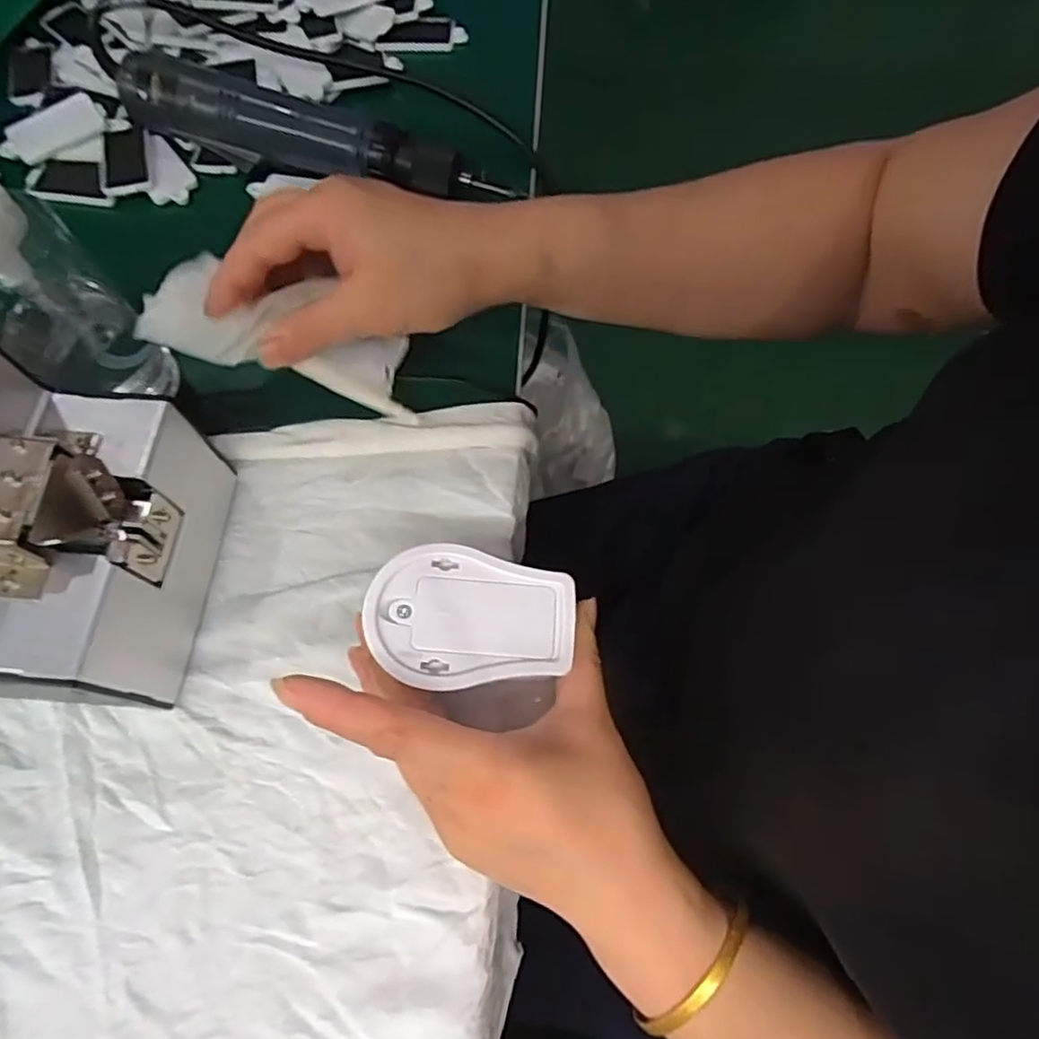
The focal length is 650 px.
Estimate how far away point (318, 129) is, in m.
0.41
